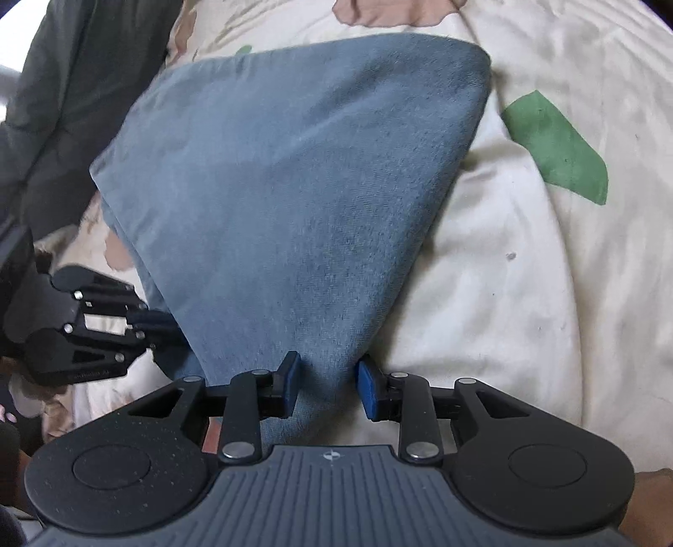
what depth is point (568, 269) at
Approximately 10.9 cm.

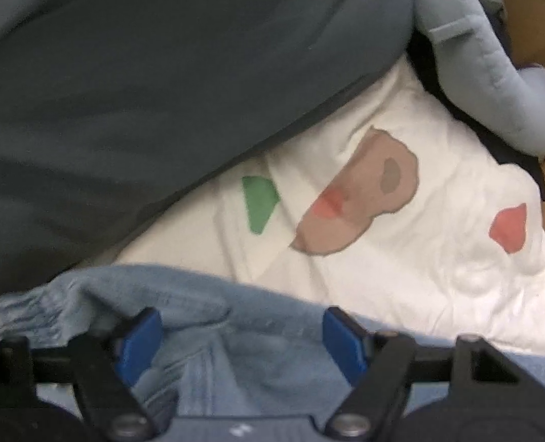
what depth is point (482, 267) at
Approximately 32.0 cm.

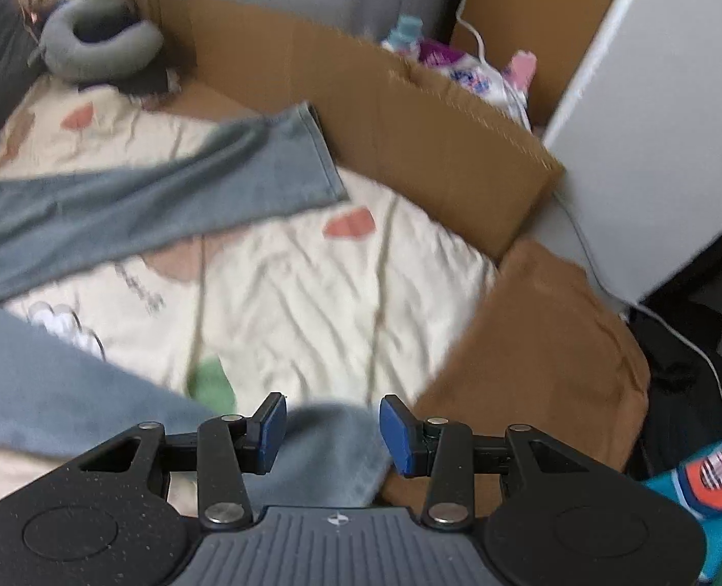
what depth is point (643, 199) at
Approximately 34.9 cm.

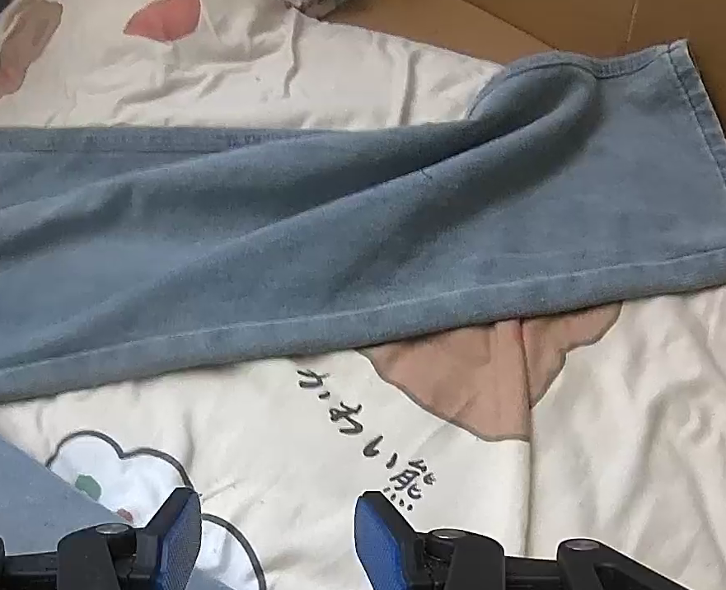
what depth is point (655, 175) at
Approximately 40.9 cm.

